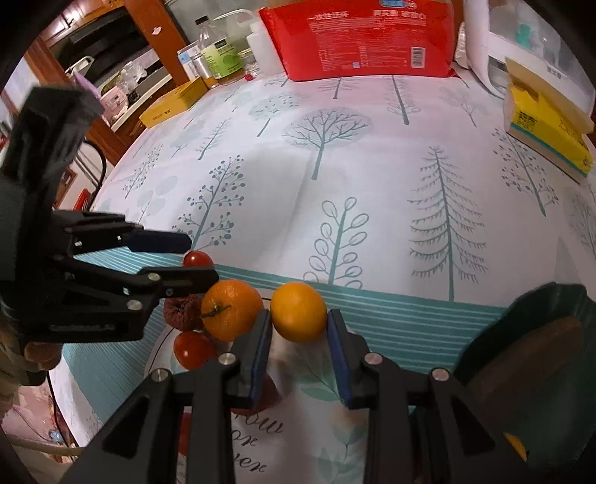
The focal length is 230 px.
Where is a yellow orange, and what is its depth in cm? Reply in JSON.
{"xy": [298, 312], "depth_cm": 11.0}
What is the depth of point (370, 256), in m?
0.144
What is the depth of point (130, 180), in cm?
31.7
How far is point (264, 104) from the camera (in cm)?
28.2
